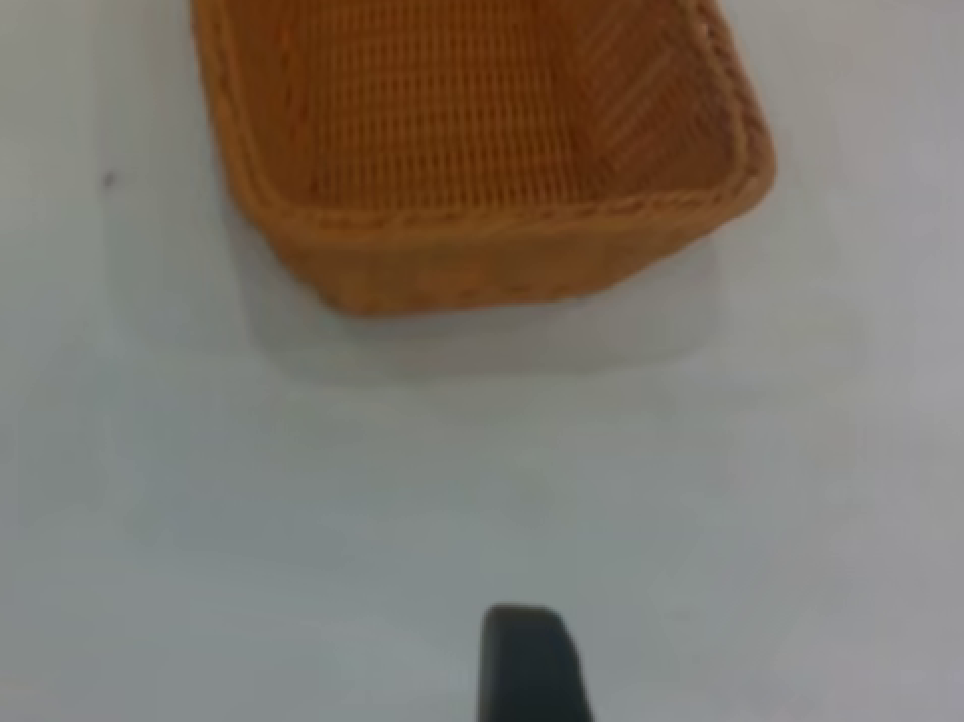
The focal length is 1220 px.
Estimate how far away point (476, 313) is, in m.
0.515
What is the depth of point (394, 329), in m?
0.511
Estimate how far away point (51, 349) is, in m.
0.506
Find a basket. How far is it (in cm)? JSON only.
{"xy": [483, 97], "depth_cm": 56.9}
